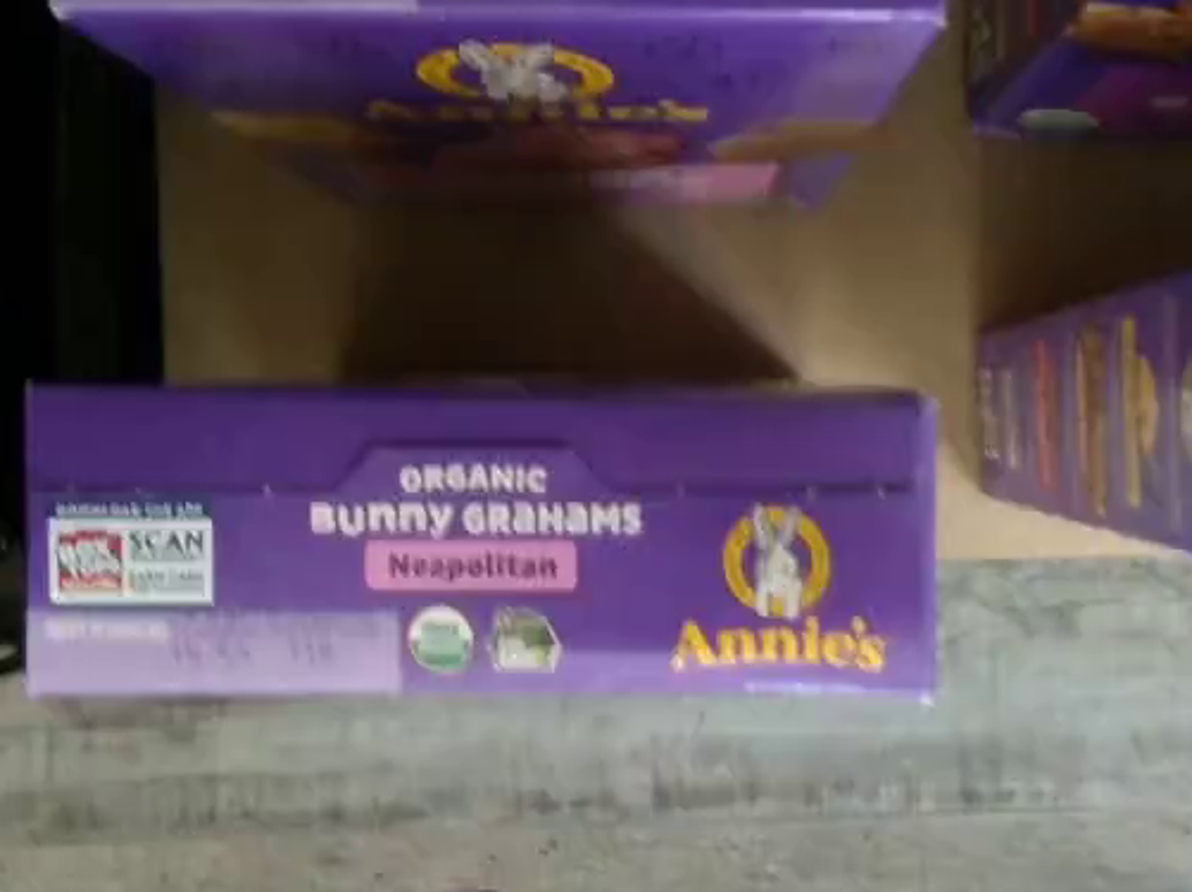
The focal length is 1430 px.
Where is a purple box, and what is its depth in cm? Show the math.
Pixel: (241, 543)
Opposite edges: (30, 541), (934, 547)
Apparent span = √((934 - 30)² + (547 - 541)²) = 904 px
Physical span ≈ 13.5 cm
Depth = focal length · physical span / apparent span = 1430 · 13.5 / 904 = 21.4 cm
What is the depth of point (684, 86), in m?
0.256
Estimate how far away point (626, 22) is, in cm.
21.9
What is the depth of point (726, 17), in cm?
21.7
